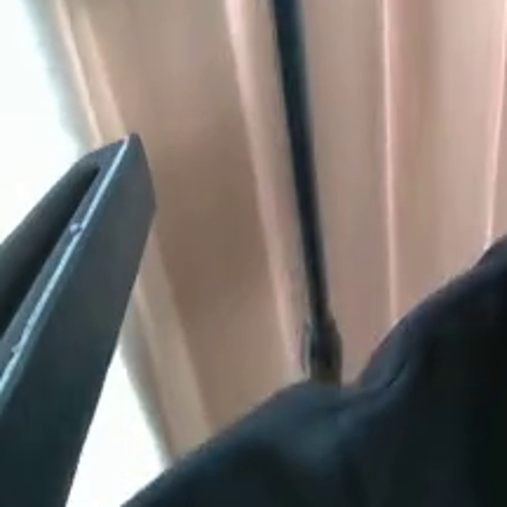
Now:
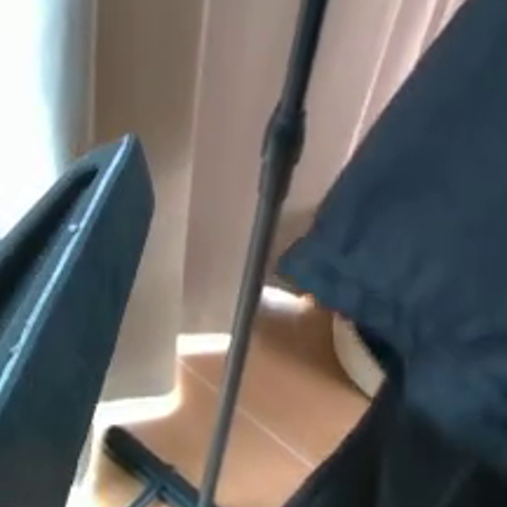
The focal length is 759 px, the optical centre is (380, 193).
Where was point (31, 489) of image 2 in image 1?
on the gripper
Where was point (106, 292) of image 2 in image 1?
on the gripper
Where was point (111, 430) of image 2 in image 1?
out of view
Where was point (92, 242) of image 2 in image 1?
on the gripper
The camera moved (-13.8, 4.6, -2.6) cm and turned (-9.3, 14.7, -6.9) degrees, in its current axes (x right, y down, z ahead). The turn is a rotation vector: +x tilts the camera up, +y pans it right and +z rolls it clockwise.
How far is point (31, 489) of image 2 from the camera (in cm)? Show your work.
Match in image 1: it moves with the camera, so can't triangulate
Depth by eye ≈ 10.7 cm
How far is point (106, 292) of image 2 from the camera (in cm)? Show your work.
Match in image 1: it moves with the camera, so can't triangulate
Depth by eye ≈ 13.9 cm
